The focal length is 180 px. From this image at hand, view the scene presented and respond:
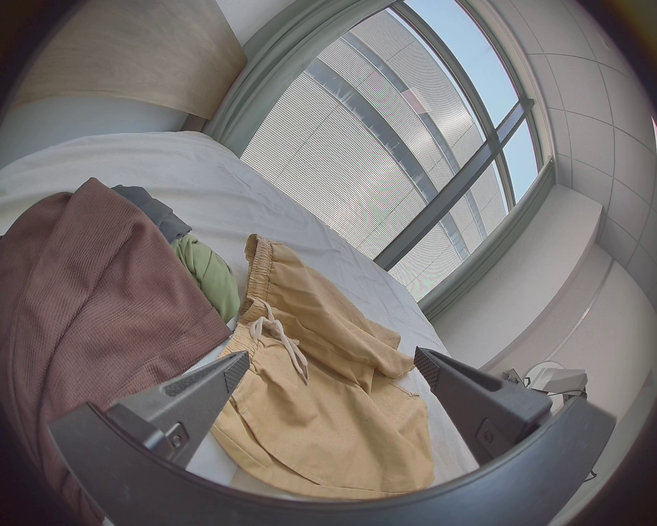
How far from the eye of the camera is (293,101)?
815 millimetres

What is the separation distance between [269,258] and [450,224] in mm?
1677

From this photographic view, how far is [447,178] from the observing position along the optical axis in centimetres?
125.5

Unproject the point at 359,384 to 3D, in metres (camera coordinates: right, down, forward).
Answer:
(0.053, 0.201, 0.255)

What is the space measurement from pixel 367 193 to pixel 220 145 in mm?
989

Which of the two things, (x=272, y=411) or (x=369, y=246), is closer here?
(x=272, y=411)

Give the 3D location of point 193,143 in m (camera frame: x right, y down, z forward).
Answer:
(-0.534, -0.475, 0.513)

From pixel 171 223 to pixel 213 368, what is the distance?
21.6 centimetres

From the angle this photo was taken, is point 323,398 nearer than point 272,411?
No

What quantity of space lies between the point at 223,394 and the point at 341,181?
125.2 cm

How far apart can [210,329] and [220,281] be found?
59mm

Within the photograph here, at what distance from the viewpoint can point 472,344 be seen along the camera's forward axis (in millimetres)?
1413

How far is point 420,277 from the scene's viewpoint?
1.654m

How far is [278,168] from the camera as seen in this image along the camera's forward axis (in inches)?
40.10

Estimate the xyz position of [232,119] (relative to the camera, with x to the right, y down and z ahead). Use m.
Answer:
(-0.510, -0.768, 0.712)

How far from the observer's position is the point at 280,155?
3.215 feet

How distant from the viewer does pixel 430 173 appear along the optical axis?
3.981ft

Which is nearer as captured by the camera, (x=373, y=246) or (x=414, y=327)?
(x=414, y=327)

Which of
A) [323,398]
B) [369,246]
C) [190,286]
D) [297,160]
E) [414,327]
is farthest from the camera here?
[369,246]

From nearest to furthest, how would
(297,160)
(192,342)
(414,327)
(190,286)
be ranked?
1. (192,342)
2. (190,286)
3. (414,327)
4. (297,160)

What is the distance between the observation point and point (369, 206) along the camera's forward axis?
4.200ft

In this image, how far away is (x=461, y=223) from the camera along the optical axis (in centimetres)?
140.9

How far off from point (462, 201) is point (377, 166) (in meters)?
0.870
